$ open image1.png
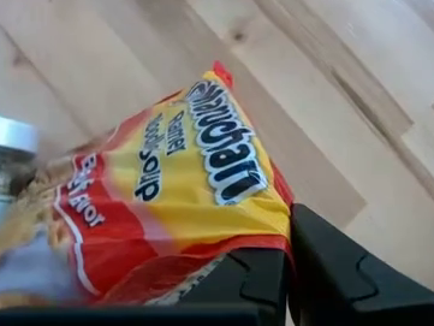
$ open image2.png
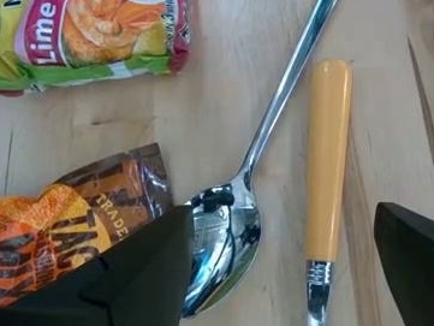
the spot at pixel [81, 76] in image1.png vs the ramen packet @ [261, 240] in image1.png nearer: The ramen packet @ [261, 240] in image1.png
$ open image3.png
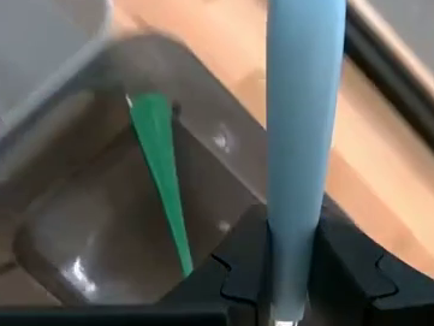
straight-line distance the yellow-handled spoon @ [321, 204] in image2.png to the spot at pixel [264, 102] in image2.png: 58 millimetres
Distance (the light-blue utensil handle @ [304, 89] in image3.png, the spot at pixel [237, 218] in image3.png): 174 millimetres
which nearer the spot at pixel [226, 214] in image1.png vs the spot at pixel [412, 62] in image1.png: The spot at pixel [226, 214] in image1.png
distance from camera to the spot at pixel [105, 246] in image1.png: 94 millimetres
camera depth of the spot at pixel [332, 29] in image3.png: 76 millimetres
